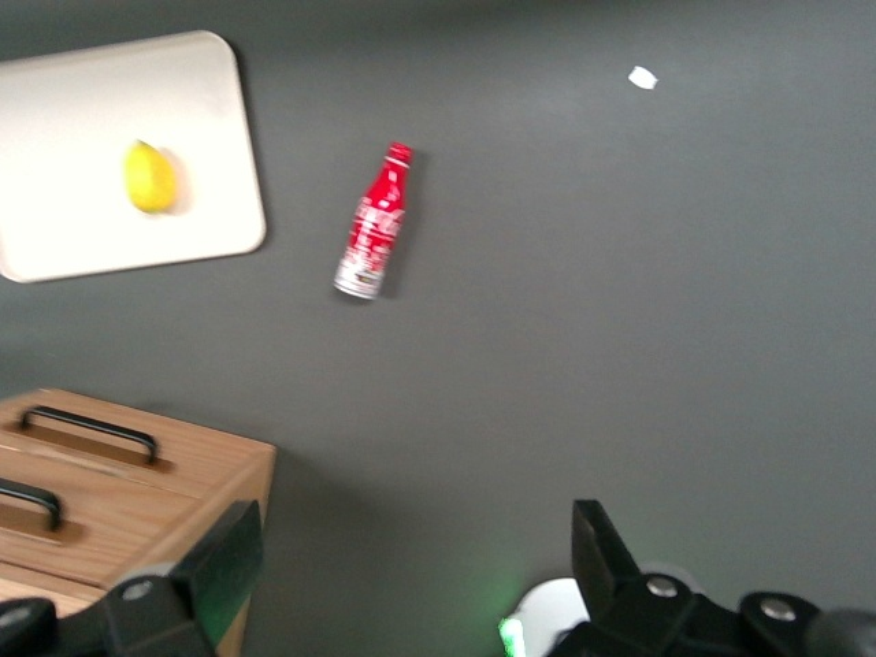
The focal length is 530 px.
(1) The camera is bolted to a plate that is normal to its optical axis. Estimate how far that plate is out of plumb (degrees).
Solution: 80 deg
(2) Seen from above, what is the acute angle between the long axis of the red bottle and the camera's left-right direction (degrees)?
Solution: 70 deg
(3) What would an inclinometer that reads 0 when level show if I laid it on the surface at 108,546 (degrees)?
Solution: 87 deg
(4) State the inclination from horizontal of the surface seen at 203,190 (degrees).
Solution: 1 deg
